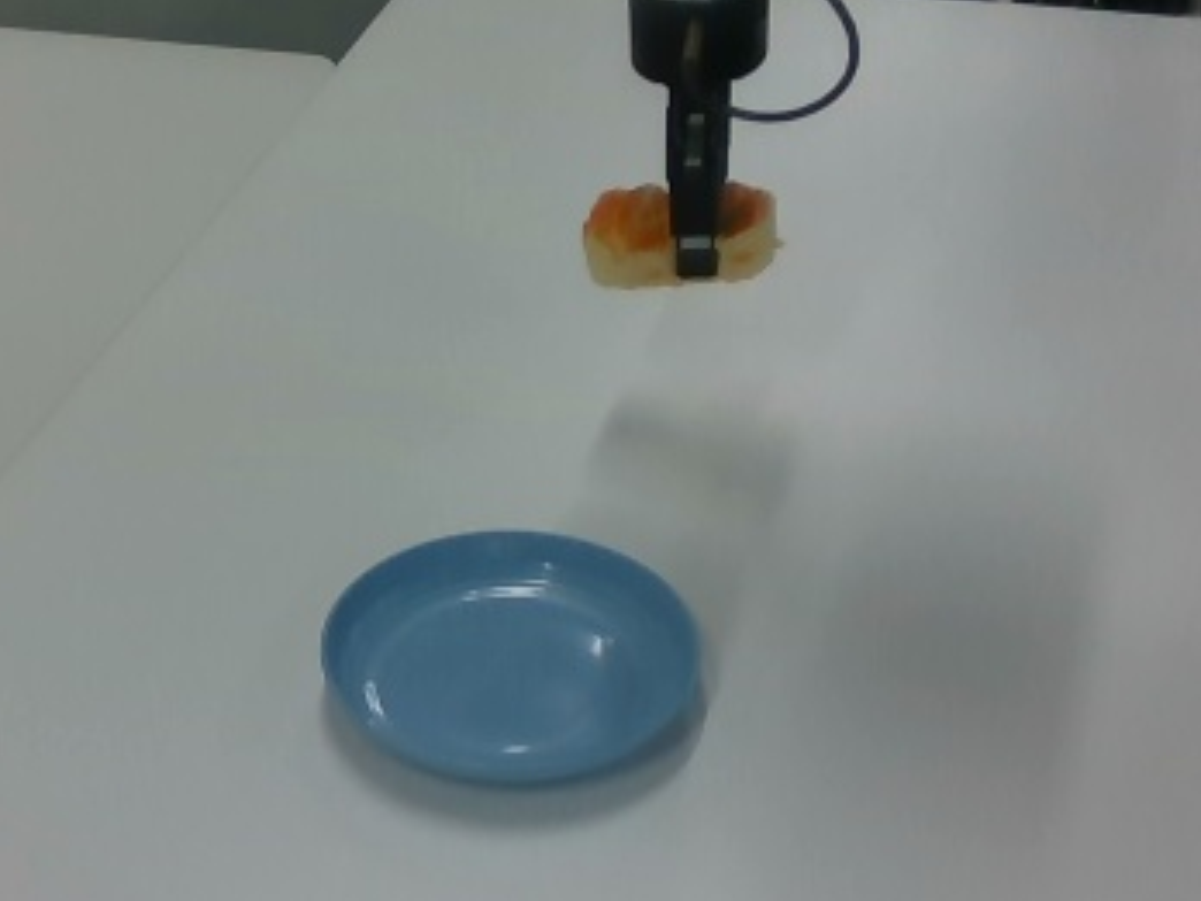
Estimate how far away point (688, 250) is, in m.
1.21
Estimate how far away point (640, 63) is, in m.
1.15
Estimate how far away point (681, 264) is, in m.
1.22
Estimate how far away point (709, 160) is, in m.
1.13
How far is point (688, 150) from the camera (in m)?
1.14
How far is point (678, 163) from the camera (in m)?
1.14
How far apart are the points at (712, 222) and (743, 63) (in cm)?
8.8
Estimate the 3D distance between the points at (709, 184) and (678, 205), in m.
0.02
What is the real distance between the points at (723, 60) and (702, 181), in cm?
6.4
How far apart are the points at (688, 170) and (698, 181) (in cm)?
0.9
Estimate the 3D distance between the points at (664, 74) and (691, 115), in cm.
2.8
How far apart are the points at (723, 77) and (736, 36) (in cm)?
2.4
